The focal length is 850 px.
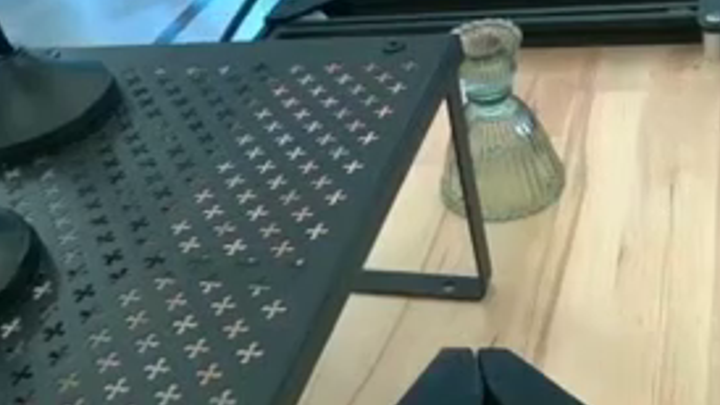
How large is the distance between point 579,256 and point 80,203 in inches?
9.64

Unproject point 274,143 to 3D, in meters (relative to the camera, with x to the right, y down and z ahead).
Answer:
(-0.030, -0.021, 0.306)

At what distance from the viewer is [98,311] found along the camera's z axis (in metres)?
0.25

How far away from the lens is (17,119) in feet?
1.11

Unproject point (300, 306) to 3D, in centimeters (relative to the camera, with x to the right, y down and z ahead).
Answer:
(-1.6, 2.9, 23.5)

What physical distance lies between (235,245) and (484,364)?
0.17 m

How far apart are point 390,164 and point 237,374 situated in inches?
3.70

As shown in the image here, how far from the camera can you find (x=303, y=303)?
0.770 ft

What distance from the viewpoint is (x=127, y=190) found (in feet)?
0.99

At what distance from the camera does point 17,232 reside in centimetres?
28.0

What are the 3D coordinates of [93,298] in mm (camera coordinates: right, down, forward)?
(-80, 29, 258)

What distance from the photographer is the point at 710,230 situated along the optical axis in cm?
42.0

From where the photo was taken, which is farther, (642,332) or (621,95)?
(621,95)

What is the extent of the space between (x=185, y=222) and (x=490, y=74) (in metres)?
0.21

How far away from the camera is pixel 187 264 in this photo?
0.855ft

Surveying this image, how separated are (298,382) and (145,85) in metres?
0.19

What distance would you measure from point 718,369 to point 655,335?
32mm

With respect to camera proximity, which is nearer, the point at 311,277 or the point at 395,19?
the point at 311,277

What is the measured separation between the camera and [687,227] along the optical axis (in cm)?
42.4

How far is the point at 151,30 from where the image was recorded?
2981 millimetres

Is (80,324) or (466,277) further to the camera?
(466,277)

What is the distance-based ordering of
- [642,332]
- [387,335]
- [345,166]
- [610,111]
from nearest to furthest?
[345,166] < [642,332] < [387,335] < [610,111]

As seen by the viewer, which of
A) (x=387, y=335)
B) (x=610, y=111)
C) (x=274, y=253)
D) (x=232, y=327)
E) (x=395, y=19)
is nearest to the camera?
(x=232, y=327)
